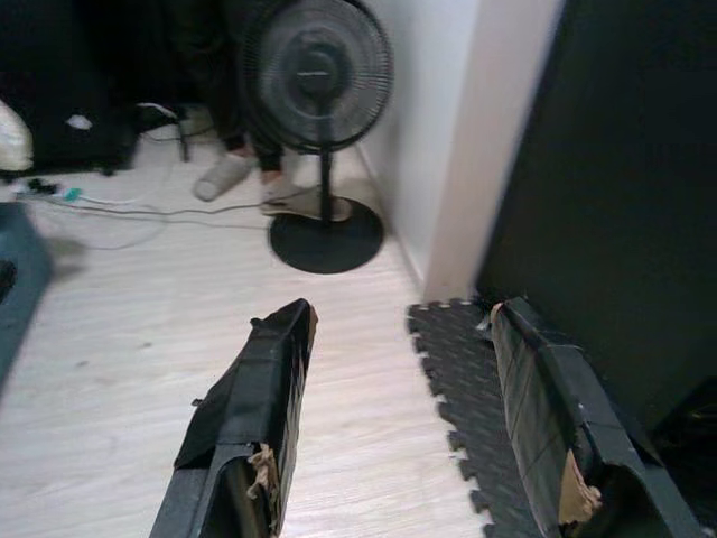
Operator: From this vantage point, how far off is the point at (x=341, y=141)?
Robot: 100.4 cm
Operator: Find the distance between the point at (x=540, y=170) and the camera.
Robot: 78.4 cm
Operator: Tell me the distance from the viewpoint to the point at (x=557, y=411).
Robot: 7.1 cm
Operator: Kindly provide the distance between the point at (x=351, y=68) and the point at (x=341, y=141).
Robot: 15.0 cm
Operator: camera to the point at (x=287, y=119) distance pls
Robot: 101.2 cm
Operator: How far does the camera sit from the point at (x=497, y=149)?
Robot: 82.8 cm
